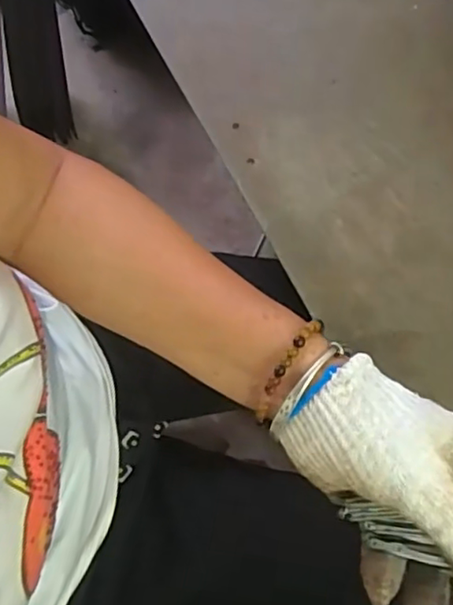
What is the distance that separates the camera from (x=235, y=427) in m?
0.644

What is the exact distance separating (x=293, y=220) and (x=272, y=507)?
0.722 feet

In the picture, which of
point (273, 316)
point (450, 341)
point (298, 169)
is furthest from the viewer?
point (298, 169)

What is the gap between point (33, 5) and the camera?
3.215 feet

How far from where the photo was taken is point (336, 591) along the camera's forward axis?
0.433m

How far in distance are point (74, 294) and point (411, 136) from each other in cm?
29.2

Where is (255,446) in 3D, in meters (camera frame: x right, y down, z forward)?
(0.033, 0.143, 0.622)

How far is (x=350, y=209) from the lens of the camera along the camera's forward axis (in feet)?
1.498

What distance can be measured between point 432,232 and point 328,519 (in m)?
0.229

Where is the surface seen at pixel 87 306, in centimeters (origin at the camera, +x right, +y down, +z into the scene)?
(-8.1, 0.0, 36.9)

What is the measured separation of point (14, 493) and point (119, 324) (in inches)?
3.88

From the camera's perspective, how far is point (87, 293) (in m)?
0.360

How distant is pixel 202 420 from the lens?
0.638 meters

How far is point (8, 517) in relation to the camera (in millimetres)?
318

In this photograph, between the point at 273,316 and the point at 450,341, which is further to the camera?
the point at 450,341

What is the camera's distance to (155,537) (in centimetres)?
46.8

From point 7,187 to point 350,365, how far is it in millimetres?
200

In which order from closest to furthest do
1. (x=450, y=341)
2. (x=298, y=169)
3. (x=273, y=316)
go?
(x=273, y=316) < (x=450, y=341) < (x=298, y=169)

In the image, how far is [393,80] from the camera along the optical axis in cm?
48.2

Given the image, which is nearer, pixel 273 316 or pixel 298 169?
pixel 273 316

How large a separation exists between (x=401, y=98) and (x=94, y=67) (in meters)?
0.917

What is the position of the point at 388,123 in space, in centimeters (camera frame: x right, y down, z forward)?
(13.7, -15.1, 47.0)
